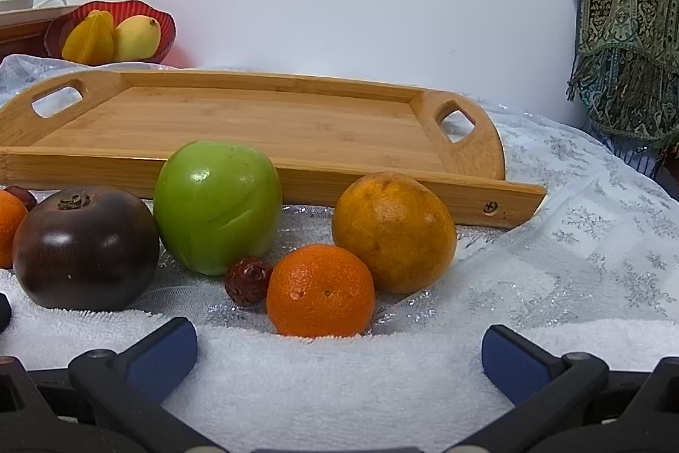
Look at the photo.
If the photo were rotated 90 degrees counterclockwise, would the tangerine located at (x=321, y=289) appear below or above the green apple? Return JSON.
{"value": "above"}
Suppose someone exchanges the positions of the tangerine located at (x=321, y=289) and the green apple; where would the green apple sit relative to the tangerine located at (x=321, y=289) in the photo, right or left? Return JSON.
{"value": "right"}
